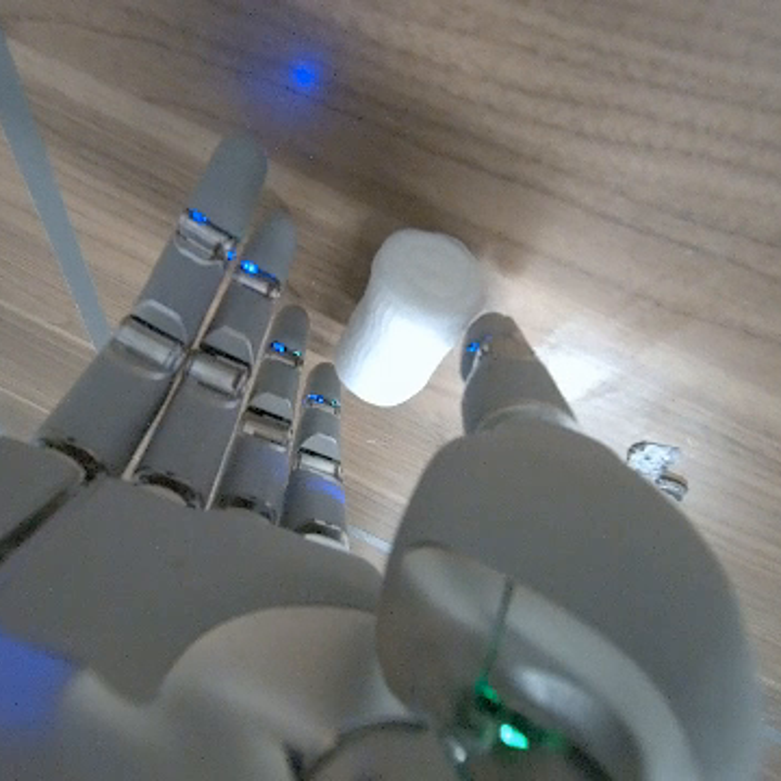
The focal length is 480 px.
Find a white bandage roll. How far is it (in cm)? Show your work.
Position in the image: (424, 293)
Edges: (378, 404), (446, 238)
Span in the image = sqrt((446 - 378)^2 + (404 - 238)^2) = 179 px
Actual span: about 5.3 cm
Depth = focal length * actual span / span in the image = 480 * 5.3 / 179 = 14.2 cm
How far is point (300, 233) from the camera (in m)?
0.166
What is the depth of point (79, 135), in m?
0.173
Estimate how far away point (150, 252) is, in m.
0.207
